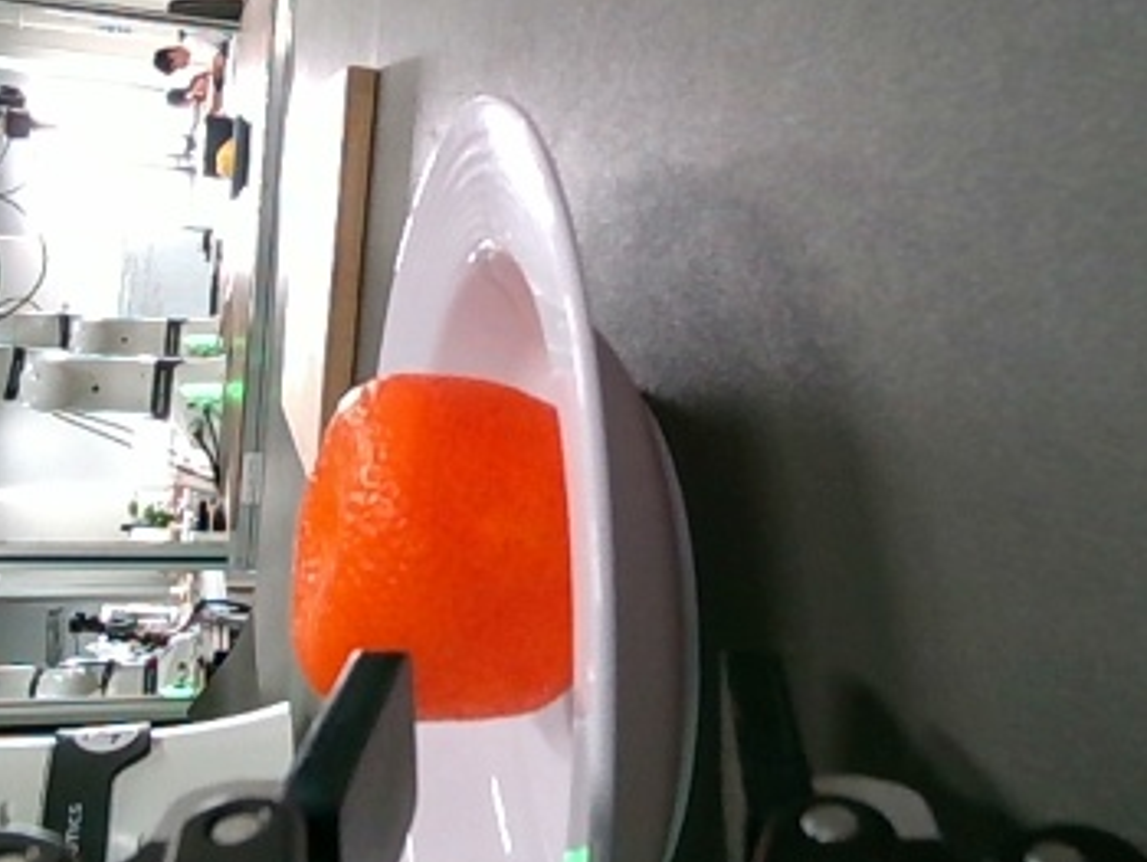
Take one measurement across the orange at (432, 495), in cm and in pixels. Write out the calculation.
True span: about 5.9 cm
Endpoints: (432, 375), (432, 716)
Span in pixels = 716 - 375 = 341 px
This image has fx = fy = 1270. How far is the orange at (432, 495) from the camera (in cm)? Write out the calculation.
Depth = focal length * true span / span in pixels = 1270 * 5.9 / 341 = 22.0 cm
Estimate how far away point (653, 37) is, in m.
0.264
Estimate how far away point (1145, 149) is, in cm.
12.5
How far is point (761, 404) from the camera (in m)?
0.201
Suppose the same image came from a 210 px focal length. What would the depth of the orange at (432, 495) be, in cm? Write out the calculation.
Depth = focal length * true span / span in pixels = 210 * 5.9 / 341 = 3.6 cm
